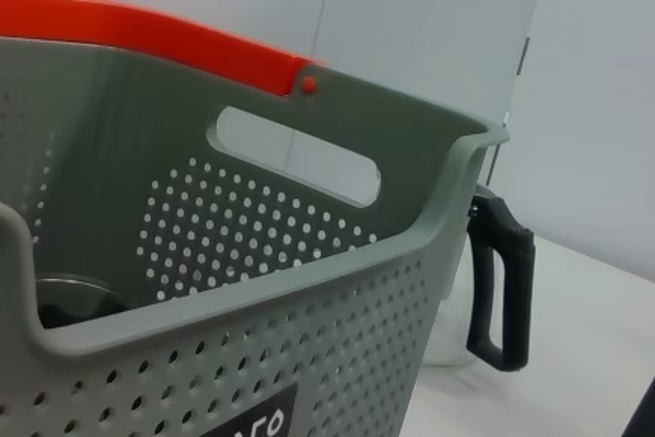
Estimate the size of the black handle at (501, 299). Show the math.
True size ≈ 11.0 cm
Edge pixels: (501, 199), (501, 371)
Size in the image = 371 − 199 = 172 px
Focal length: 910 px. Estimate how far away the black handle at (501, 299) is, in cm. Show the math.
Depth = focal length × true size ÷ size in the image = 910 × 11.0 ÷ 172 = 58.2 cm
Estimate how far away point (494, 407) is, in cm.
58.0
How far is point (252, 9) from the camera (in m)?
0.633
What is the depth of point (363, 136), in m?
0.460
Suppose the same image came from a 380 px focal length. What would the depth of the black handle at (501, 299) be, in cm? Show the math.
Depth = focal length × true size ÷ size in the image = 380 × 11.0 ÷ 172 = 24.3 cm
